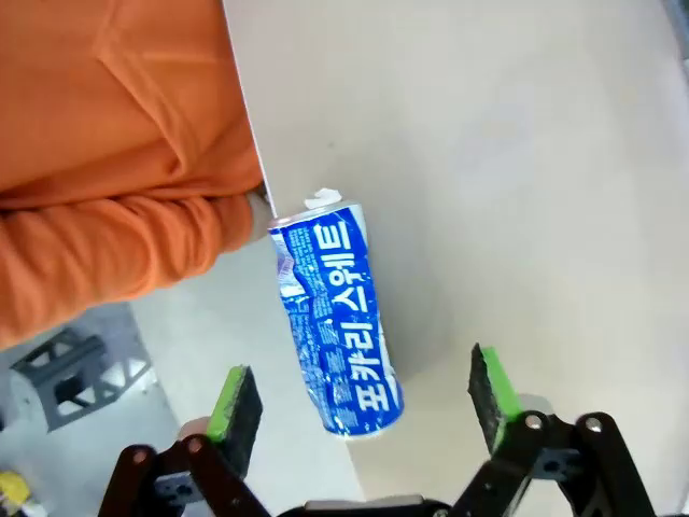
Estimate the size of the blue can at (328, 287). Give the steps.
Real size ≈ 14.0 cm
Edges: (309, 199), (361, 437)
Size in the image = √((361 - 309)² + (437 - 199)²) = 244 px
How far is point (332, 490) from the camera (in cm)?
133.8
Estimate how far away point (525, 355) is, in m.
0.222
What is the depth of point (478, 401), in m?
0.126
